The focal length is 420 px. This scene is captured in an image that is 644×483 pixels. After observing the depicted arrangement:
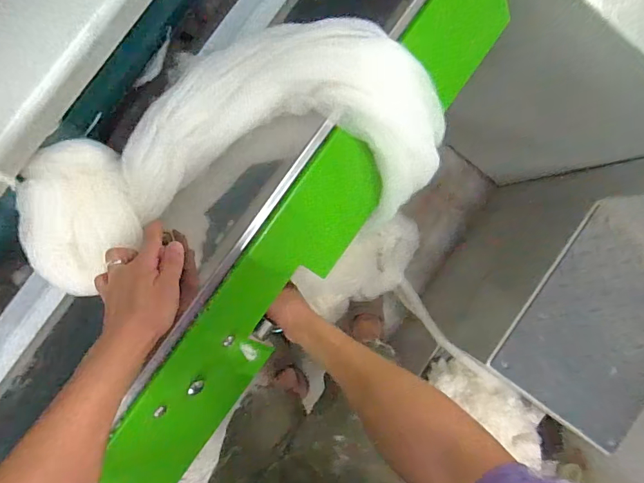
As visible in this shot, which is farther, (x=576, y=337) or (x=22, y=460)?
(x=576, y=337)

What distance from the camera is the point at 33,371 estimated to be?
1.884 ft

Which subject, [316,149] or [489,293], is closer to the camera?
[316,149]

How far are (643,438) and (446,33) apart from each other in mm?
1002

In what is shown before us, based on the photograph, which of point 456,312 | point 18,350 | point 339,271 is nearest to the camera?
point 18,350

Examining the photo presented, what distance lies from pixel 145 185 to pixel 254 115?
155 millimetres

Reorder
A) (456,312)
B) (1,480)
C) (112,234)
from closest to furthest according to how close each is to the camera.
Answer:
(1,480) < (112,234) < (456,312)

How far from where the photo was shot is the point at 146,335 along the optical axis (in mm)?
401

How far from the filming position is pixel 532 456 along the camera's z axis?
93.6cm

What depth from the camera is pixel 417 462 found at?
15.60 inches

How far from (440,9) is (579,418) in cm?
83.1

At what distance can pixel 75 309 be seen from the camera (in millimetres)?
591

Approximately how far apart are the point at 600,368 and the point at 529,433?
0.210 m

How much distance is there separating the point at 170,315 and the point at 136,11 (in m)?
0.319

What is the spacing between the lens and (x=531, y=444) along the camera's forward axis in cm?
94.3

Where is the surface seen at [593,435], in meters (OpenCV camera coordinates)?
(0.537, 0.383, 0.860)

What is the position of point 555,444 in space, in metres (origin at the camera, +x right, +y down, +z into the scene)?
(0.650, 0.566, 1.209)

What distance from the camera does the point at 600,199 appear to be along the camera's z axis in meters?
0.870

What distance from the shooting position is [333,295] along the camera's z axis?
115.4cm

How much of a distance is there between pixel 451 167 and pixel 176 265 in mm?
975

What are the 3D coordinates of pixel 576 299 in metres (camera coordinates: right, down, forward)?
(0.505, 0.115, 0.858)

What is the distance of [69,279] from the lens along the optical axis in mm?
478

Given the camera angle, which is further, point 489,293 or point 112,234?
point 489,293
